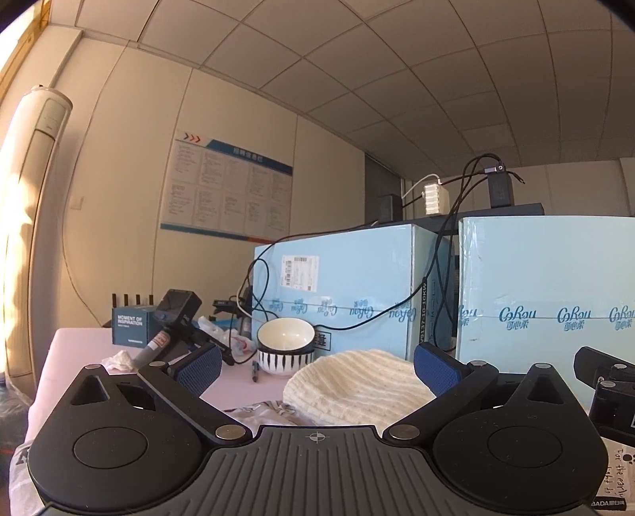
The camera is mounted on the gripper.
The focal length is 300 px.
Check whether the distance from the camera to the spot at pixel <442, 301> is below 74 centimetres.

Yes.

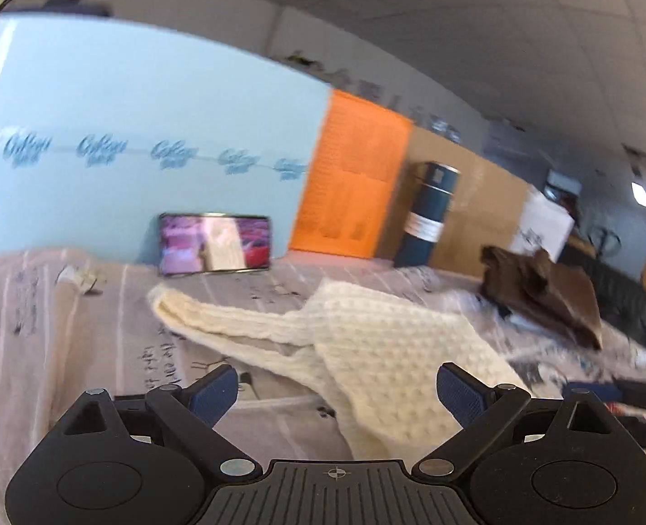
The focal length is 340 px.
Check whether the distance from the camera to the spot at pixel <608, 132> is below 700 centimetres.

Yes.

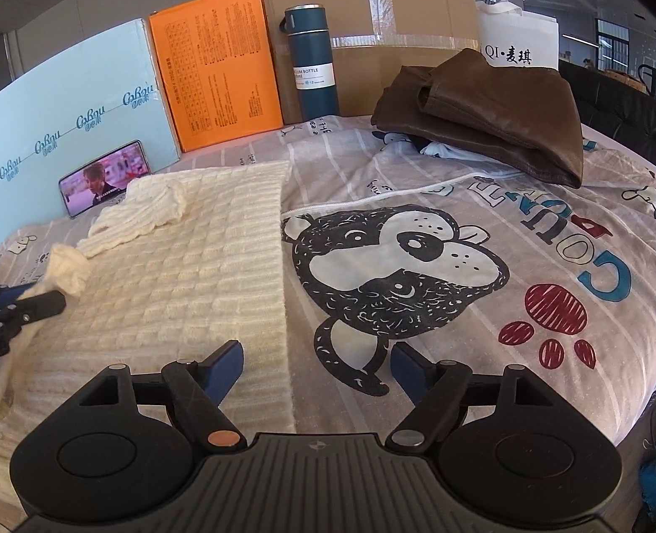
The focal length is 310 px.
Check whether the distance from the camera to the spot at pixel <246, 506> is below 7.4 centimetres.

Yes.

